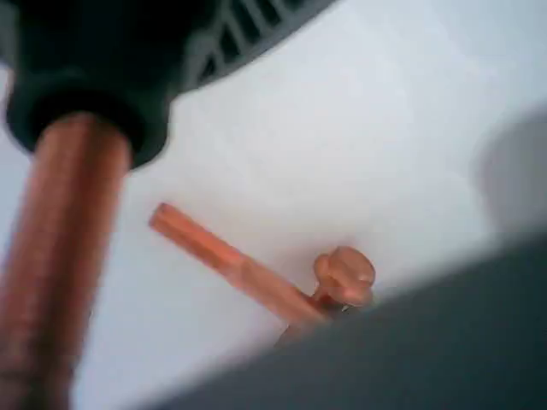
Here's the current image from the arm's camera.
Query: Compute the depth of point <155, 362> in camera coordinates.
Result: Approx. 19.5 cm.
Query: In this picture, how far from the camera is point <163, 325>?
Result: Approx. 20.5 cm.
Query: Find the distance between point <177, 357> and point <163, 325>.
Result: Approx. 1.9 cm.
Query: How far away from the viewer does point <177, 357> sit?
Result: Approx. 19.6 cm.
